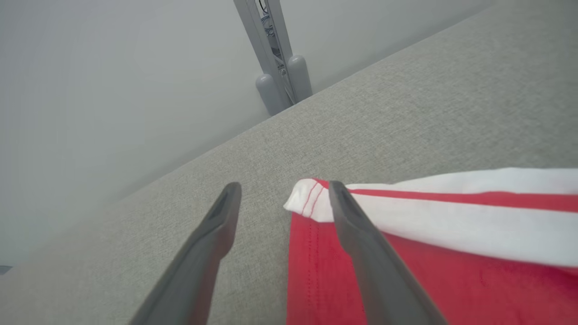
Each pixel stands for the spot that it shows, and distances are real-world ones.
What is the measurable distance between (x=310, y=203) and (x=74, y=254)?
21.9 cm

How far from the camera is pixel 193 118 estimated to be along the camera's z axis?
1.523 feet

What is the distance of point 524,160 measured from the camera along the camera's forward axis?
0.131m

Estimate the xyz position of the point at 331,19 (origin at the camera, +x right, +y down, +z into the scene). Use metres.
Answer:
(0.080, -0.284, 0.413)

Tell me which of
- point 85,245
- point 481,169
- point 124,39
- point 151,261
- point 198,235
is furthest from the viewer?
point 124,39

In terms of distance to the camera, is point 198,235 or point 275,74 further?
point 275,74

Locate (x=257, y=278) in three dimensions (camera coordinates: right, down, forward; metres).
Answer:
(-0.020, 0.067, 0.137)

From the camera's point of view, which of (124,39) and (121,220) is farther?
(124,39)

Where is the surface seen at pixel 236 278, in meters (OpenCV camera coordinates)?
(-0.034, 0.069, 0.141)

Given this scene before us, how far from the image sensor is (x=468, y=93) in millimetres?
168

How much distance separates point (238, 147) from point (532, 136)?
21.7 cm

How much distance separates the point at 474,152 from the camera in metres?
0.142

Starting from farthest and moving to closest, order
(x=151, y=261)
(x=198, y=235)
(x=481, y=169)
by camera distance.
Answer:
(x=151, y=261) > (x=481, y=169) > (x=198, y=235)

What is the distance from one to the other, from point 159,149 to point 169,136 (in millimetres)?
40

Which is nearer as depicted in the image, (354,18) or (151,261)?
(151,261)

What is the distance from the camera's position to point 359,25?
435 millimetres

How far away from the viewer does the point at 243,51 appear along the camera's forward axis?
15.73 inches

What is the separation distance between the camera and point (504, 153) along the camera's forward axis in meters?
0.136

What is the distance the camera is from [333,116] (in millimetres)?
193

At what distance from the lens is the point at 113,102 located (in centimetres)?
37.1

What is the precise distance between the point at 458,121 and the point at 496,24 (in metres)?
0.142

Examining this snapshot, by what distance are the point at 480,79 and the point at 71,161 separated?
0.627 m

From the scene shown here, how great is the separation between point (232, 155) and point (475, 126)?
18.9 cm
